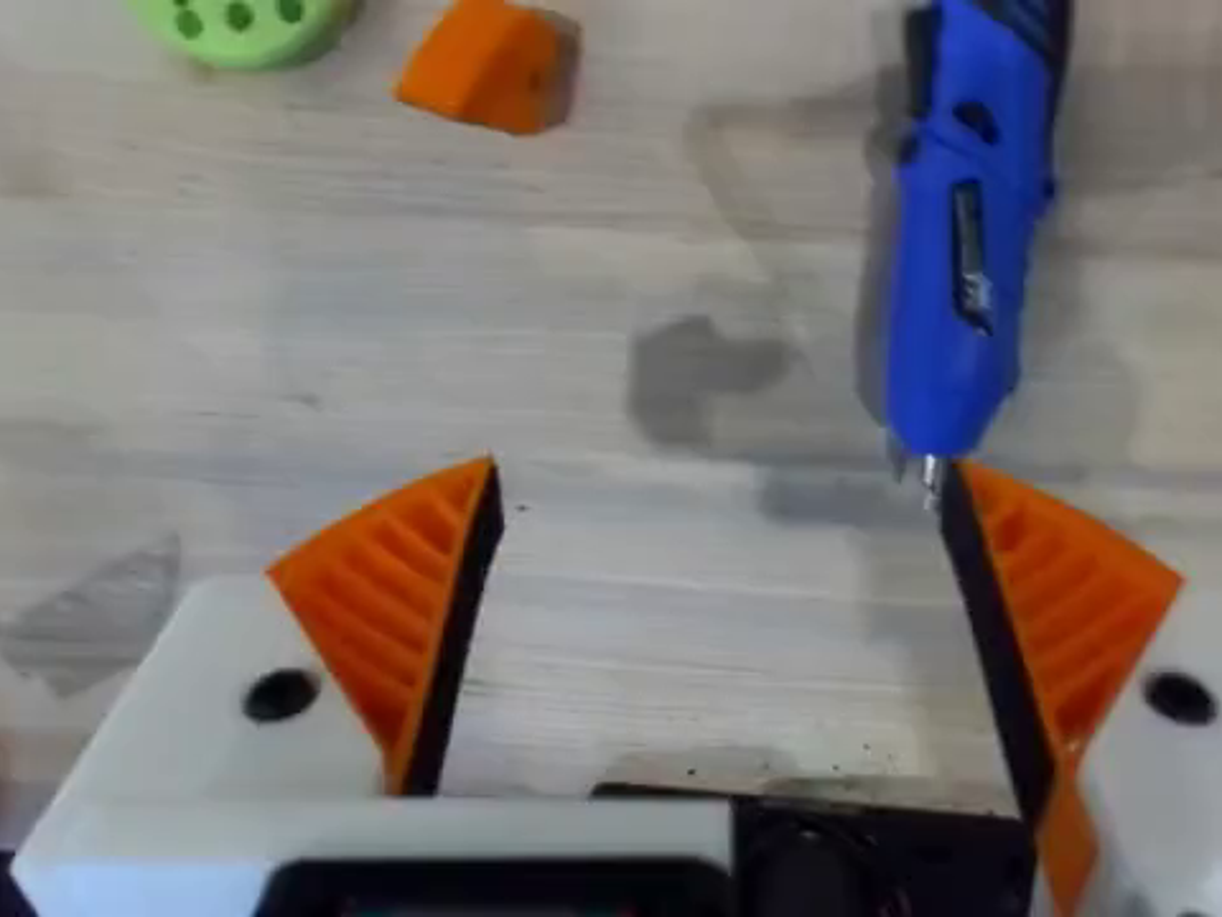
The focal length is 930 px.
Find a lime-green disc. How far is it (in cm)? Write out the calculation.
Pixel: (268, 39)
Opposite edges: (156, 34), (337, 34)
Apparent size = 337 − 156 = 181 px
True size ≈ 6.2 cm
Distance = focal length × true size ÷ apparent size = 930 × 6.2 ÷ 181 = 31.9 cm
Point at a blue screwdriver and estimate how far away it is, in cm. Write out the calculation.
Pixel: (989, 47)
Opposite edges: (897, 241), (1029, 248)
Apparent size = √((1029 − 897)² + (248 − 241)²) = 132 px
True size ≈ 4.4 cm
Distance = focal length × true size ÷ apparent size = 930 × 4.4 ÷ 132 = 31.0 cm
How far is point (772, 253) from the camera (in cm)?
35.7
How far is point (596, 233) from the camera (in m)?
0.36
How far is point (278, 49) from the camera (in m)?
0.33
